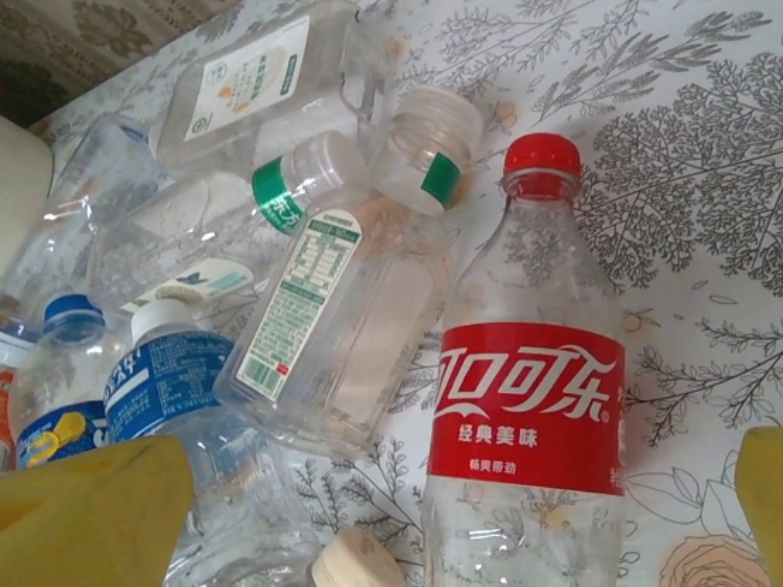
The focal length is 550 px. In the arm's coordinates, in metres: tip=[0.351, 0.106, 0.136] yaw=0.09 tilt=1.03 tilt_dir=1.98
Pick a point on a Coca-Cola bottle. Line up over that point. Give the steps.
Coca-Cola bottle: pixel (523, 501)
Where the gripper would land: (596, 493)
Error right in the picture ≈ -0.017 m
Error up in the picture ≈ -0.001 m
Picture right, in the arm's axes = (cos(yaw), sin(yaw)) = (cos(0.09), sin(0.09)) = (0.996, 0.090)
Picture up, in the arm's axes = (-sin(yaw), cos(yaw)) = (-0.090, 0.996)
Move = error right × picture right + error up × picture up = -0.017 × (0.996, 0.090) + (-0.001) × (-0.090, 0.996) = (-0.017, -0.003) m
Goal = tip + move = (0.351, 0.106) + (-0.017, -0.003) = (0.334, 0.103) m
Distance to move = √((-0.017)² + (-0.003)²) = 0.017 m
Lined up to begin with (within 0.02 m)? 0.017 < 0.02, so yes
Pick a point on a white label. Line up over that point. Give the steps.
White label: pixel (328, 241)
Where the gripper would land: (596, 493)
Error right in the picture ≈ -0.089 m
Error up in the picture ≈ 0.097 m
Picture right, in the arm's axes = (cos(yaw), sin(yaw)) = (cos(0.09), sin(0.09)) = (0.996, 0.090)
Picture up, in the arm's axes = (-sin(yaw), cos(yaw)) = (-0.090, 0.996)
Move = error right × picture right + error up × picture up = -0.089 × (0.996, 0.090) + 0.097 × (-0.090, 0.996) = (-0.097, 0.089) m
Goal = tip + move = (0.351, 0.106) + (-0.097, 0.089) = (0.254, 0.195) m
Distance to move = √((-0.097)² + 0.089²) = 0.132 m
Lined up to begin with (within 0.02 m)? 0.132 ≥ 0.02, so no
